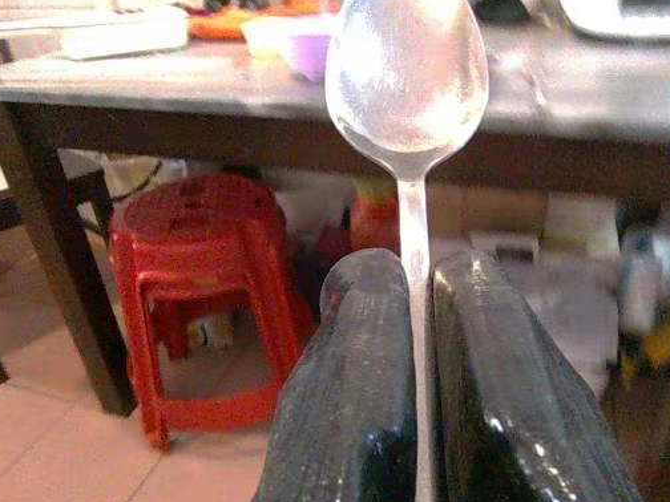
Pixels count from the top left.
Report the depth value at point (x=528, y=385).
[A] 6.0 cm
[B] 13.2 cm
A
Looking at this photo, what's the depth of point (x=335, y=300)?
[A] 28.3 cm
[B] 4.5 cm
[C] 15.3 cm
[D] 8.3 cm
D
Can you tell me whether point (x=402, y=171) or point (x=243, y=254) is closer to the camera?
[A] point (x=402, y=171)
[B] point (x=243, y=254)
A
Relative to the camera, is point (x=95, y=353) nearer than point (x=400, y=55)?
[A] No
[B] Yes
A
Can you tell how far point (x=129, y=28) is from the camera?
[A] 42.0 cm
[B] 89.8 cm
B
For the log: distance between point (x=402, y=171) and point (x=335, y=300)?
[A] 8.8 cm
[B] 5.1 cm
B
What's the straight distance from point (x=400, y=55) over to point (x=243, y=254)?
[A] 43.2 cm
[B] 80.1 cm
B
If you stretched a string from point (x=95, y=353) straight to point (x=129, y=28), how long would it be?
[A] 60.6 cm
[B] 32.5 cm
[C] 113.2 cm
A
